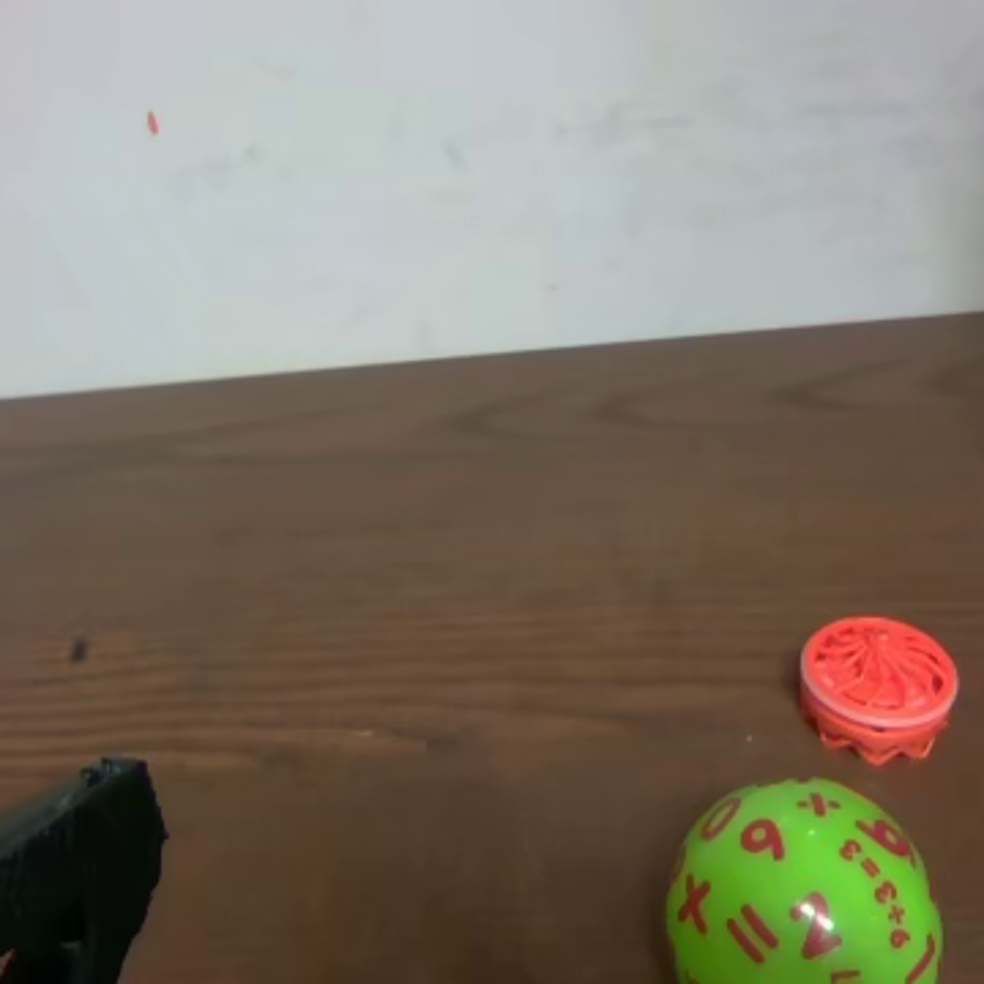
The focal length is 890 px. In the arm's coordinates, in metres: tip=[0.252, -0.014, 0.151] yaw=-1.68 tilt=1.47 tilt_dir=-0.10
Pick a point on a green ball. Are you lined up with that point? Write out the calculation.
Green ball: at (796, 892)
Going straight down, the gripper lands: below the picture
Offset right in the picture ≈ 0.046 m
Offset up in the picture ≈ 0.058 m
Picture right, in the arm's axes = (cos(yaw), sin(yaw)) = (cos(-1.68), sin(-1.68)) = (-0.109, -0.994)
Picture up, in the arm's axes = (-sin(yaw), cos(yaw)) = (0.994, -0.109)
Move = offset right × picture right + offset up × picture up = 0.046 × (-0.109, -0.994) + 0.058 × (0.994, -0.109) = (0.053, -0.052) m
New position = tip + move = (0.252, -0.014) + (0.053, -0.052) = (0.305, -0.066) m
Length of the move = √(0.053² + (-0.052)²) = 0.074 m
Lined up (within 0.02 m)? 0.074 ≥ 0.02, so no
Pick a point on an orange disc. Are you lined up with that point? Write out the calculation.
Orange disc: at (876, 668)
Going straight down, the gripper lands: below the picture
Offset right in the picture ≈ 0.098 m
Offset up in the picture ≈ 0.165 m
Picture right, in the arm's axes = (cos(yaw), sin(yaw)) = (cos(-1.68), sin(-1.68)) = (-0.109, -0.994)
Picture up, in the arm's axes = (-sin(yaw), cos(yaw)) = (0.994, -0.109)
Move = offset right × picture right + offset up × picture up = 0.098 × (-0.109, -0.994) + 0.165 × (0.994, -0.109) = (0.153, -0.115) m
New position = tip + move = (0.252, -0.014) + (0.153, -0.115) = (0.405, -0.129) m
Length of the move = √(0.153² + (-0.115)²) = 0.191 m
Lined up (within 0.02 m)? 0.191 ≥ 0.02, so no
